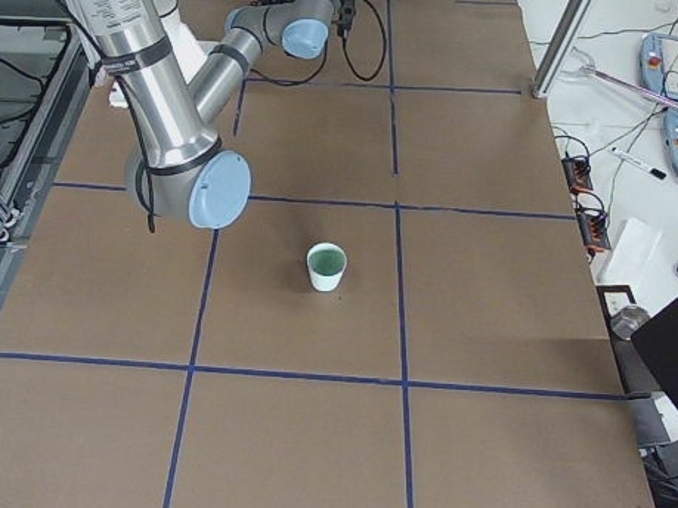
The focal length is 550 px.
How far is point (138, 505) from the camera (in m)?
0.892
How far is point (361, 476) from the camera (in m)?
0.916
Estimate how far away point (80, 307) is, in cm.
109.2
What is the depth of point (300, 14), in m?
0.975
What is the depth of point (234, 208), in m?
0.820
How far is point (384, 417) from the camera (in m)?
0.972
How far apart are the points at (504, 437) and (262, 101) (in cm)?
95.3
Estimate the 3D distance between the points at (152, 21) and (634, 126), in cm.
141.2
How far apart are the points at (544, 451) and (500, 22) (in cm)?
121.5
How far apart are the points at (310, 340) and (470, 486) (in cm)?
36.6
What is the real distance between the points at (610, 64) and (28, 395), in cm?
180.2
